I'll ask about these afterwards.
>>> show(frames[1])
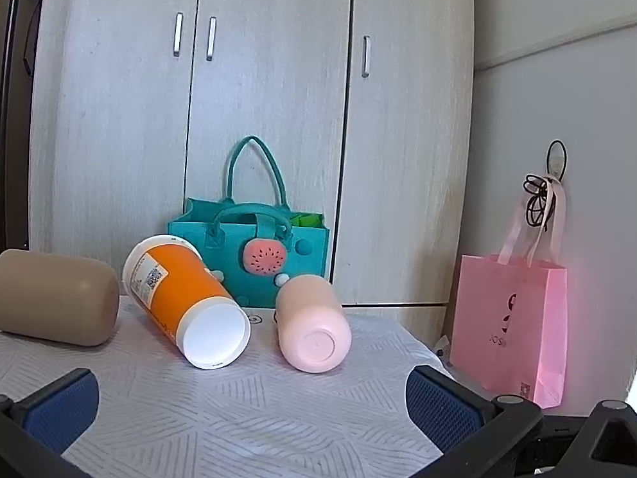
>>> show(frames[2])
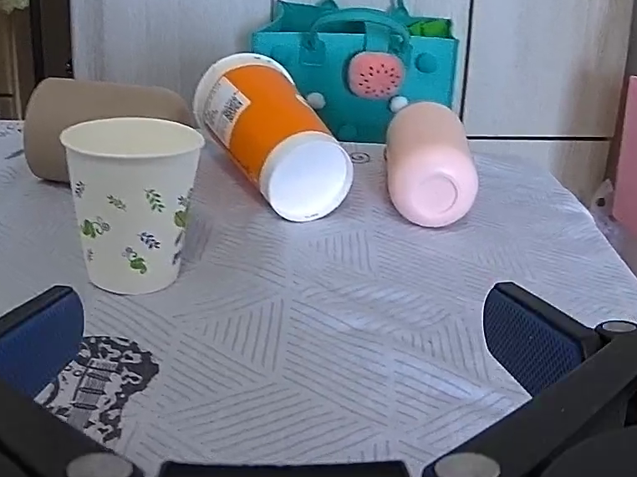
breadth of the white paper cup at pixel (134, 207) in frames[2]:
60 mm
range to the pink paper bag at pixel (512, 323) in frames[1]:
814 mm
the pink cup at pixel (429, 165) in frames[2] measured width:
57 mm
